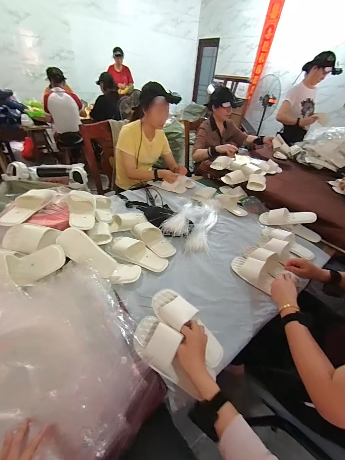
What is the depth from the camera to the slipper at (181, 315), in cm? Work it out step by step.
Edges: (155, 293), (222, 357)
True size across the line of sight ≈ 25.4 cm
Size in pixels = √((222 - 155)² + (357 - 293)²) = 93 px
Focal length ≈ 200 px
Distance from the camera = focal length · true size / size in pixels = 200 · 25.4 / 93 = 54.6 cm
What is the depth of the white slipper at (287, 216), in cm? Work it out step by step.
Edges: (258, 218), (316, 215)
True size across the line of sight ≈ 28.4 cm
Size in pixels = √((316 - 258)² + (218 - 215)²) = 58 px
Distance from the camera = focal length · true size / size in pixels = 200 · 28.4 / 58 = 97.9 cm
